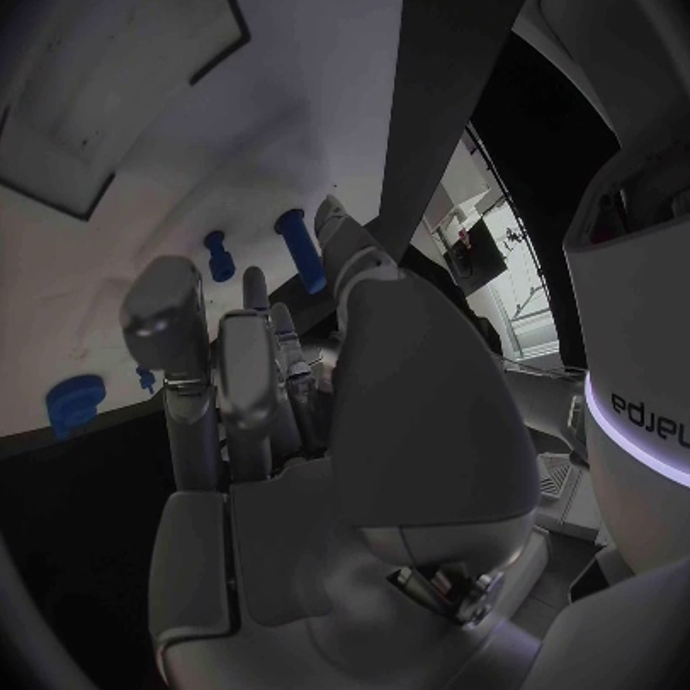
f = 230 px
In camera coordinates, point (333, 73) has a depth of 3 inches.
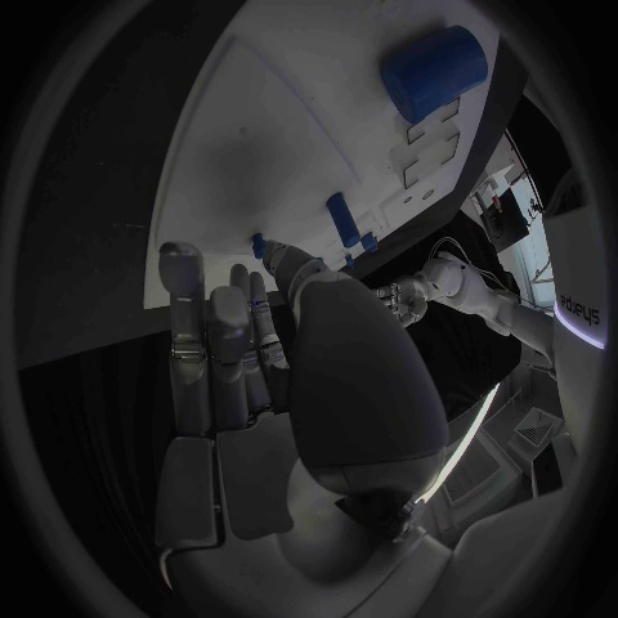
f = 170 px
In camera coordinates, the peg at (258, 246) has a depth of 5 inches.
